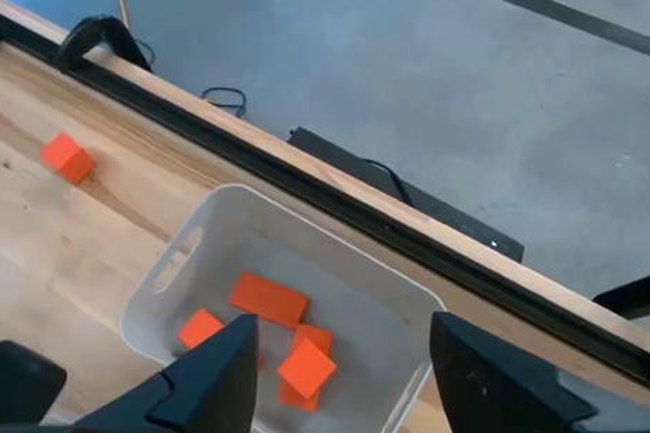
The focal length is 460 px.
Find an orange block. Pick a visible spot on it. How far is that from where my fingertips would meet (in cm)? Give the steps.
Where the fingertips would meet: pixel (350, 331), depth ≈ 10.9 cm
Orange block: pixel (265, 299), depth ≈ 37.1 cm
Ahead = object depth − fingertip depth = 37.1 − 10.9 = 26.2 cm
Right of the fingertips ≈ -4.4 cm
Down from the fingertips ≈ 1.9 cm
Total distance = √(ahead² + right² + down²) = √(26.2² + (-4.4)² + 1.9²) = 26.6 cm
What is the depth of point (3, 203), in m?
0.434
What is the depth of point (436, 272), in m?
0.381
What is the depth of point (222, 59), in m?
1.578
